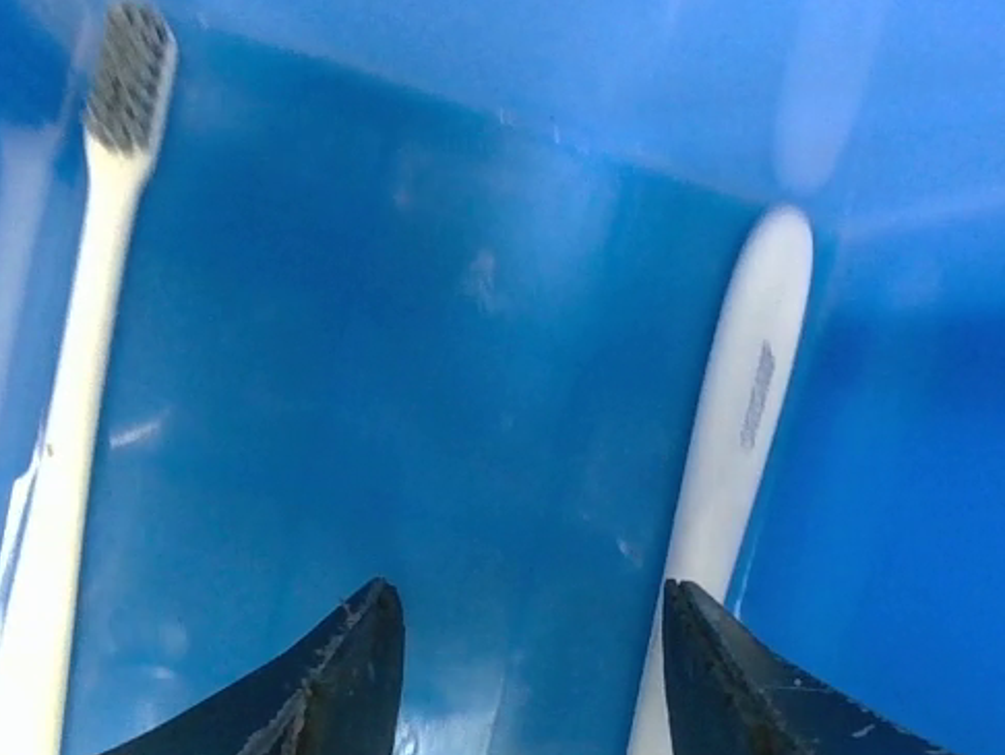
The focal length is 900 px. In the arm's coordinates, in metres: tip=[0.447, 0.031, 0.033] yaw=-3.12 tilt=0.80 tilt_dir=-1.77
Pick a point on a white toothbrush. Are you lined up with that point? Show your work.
White toothbrush: at (757, 334)
Going straight down, the gripper lands at: (512, 585)
Offset right in the image ~ 0.044 m
Offset up in the image ~ 0.046 m
Image right, in the arm's axes = (cos(yaw), sin(yaw)) = (cos(-3.12), sin(-3.12)) = (-1.000, -0.022)
Image up, in the arm's axes = (-sin(yaw), cos(yaw)) = (0.022, -1.000)
Move = offset right * image right + offset up * image up = 0.044 * (-1.000, -0.022) + 0.046 * (0.022, -1.000) = (-0.043, -0.047) m
New position = tip + move = (0.447, 0.031) + (-0.043, -0.047) = (0.404, -0.016) m
Distance to move = sqrt((-0.043)**2 + (-0.047)**2) = 0.064 m
Lined up (within 0.02 m)? 0.064 >= 0.02, so no
